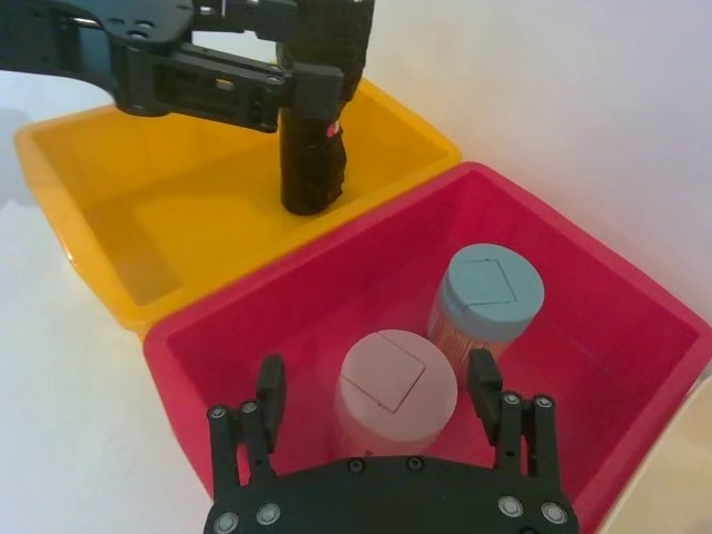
the spot at (x=60, y=282) camera range: 29.8 cm.
the spot at (x=98, y=73) camera range: 15.9 cm.
the spot at (x=473, y=37) camera range: 33.3 cm.
the spot at (x=684, y=75) camera range: 24.4 cm.
the spot at (x=458, y=272) camera range: 22.4 cm.
the spot at (x=480, y=42) camera range: 33.0 cm.
depth reading for the spot at (x=201, y=60): 15.8 cm.
